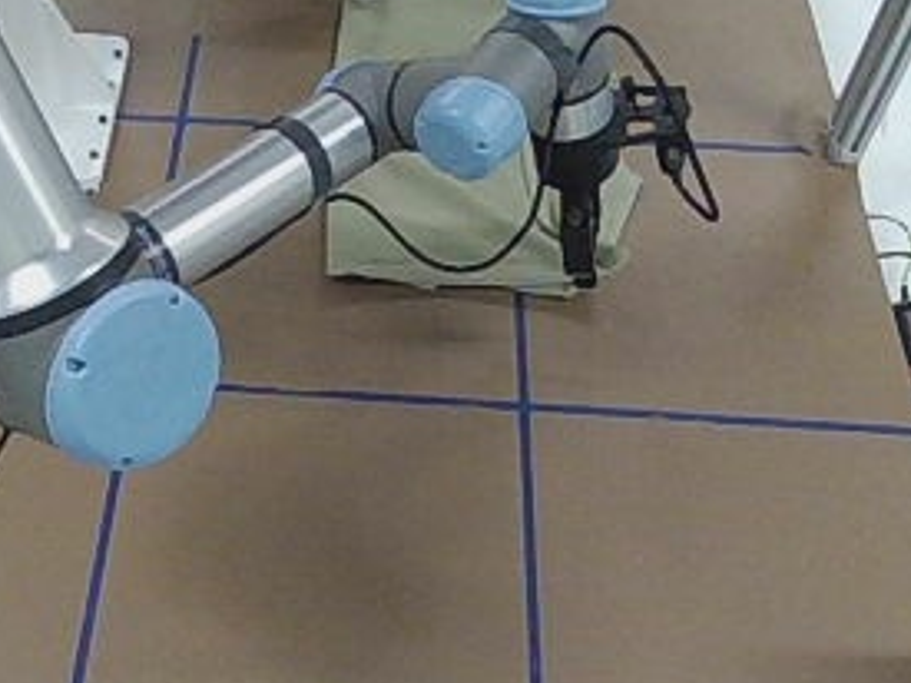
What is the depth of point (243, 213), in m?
0.939
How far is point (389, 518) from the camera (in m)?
1.154
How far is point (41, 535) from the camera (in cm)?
114.8
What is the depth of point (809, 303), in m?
1.313
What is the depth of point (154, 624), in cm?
109.4
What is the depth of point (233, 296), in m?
1.310
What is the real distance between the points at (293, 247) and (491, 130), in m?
0.467
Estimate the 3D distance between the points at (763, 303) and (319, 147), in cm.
59.6
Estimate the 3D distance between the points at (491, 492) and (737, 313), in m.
0.362
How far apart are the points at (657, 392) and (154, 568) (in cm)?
53.7
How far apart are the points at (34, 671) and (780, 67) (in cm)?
116.6
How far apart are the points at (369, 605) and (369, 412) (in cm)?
21.2
